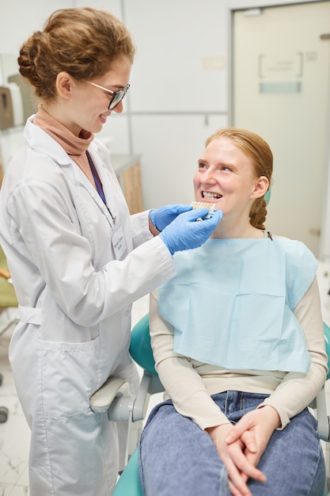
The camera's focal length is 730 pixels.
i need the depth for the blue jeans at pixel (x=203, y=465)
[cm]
160.1 cm from the camera.
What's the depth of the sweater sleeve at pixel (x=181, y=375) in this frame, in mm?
The camera is 1835 mm from the sweater sleeve at pixel (x=181, y=375).
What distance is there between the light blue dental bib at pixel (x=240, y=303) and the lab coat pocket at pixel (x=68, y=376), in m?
That's roughly 0.481 m.
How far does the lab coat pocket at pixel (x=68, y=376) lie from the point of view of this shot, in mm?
About 1788 mm from the camera.
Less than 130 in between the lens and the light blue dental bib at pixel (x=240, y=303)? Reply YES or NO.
YES
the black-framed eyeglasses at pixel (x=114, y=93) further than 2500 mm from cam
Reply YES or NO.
NO
